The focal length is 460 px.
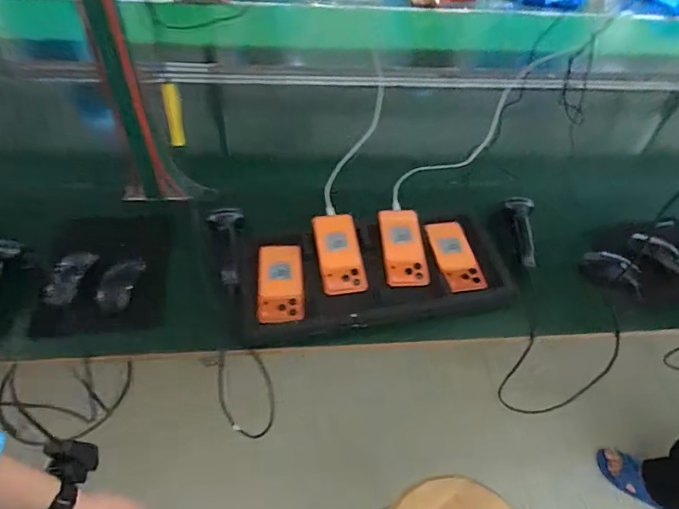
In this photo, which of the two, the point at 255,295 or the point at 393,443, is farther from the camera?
the point at 393,443

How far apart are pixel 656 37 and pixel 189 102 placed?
1.69m

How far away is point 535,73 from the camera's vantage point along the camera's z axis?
135.6cm

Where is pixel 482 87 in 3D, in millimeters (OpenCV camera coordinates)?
(429, -503, 1393)

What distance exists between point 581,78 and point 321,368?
1177 millimetres

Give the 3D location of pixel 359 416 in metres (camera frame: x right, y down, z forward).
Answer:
(0.063, 0.512, 1.463)

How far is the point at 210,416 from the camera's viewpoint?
137.5 cm

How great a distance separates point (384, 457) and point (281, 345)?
87.1 cm

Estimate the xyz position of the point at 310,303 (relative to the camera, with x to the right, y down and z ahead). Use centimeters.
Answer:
(-5.1, 8.6, 80.4)

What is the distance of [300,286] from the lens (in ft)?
2.71

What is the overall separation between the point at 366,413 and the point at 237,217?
88.4cm

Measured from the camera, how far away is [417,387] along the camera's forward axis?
1.46 m

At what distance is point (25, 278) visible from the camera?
765mm

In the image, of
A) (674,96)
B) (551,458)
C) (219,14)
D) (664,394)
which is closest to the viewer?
(664,394)

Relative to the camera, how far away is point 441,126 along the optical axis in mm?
1560

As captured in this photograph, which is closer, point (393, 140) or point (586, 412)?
point (586, 412)

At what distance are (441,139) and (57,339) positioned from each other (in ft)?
4.26

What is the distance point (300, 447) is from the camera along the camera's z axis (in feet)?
4.73

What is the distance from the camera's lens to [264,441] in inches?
56.21

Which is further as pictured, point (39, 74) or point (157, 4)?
point (157, 4)

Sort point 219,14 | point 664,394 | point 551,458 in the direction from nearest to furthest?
point 664,394 → point 551,458 → point 219,14

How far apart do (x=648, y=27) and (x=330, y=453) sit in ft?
6.06

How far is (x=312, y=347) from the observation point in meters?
0.77
